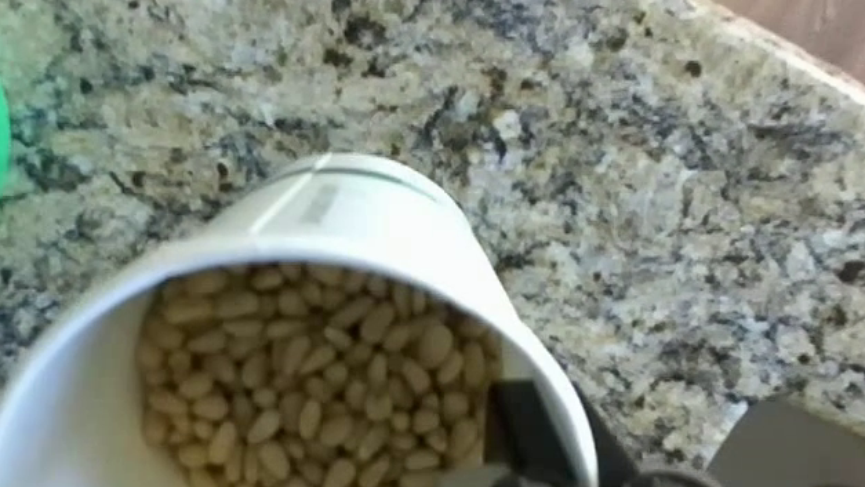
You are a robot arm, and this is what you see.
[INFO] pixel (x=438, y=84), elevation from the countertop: 0 millimetres
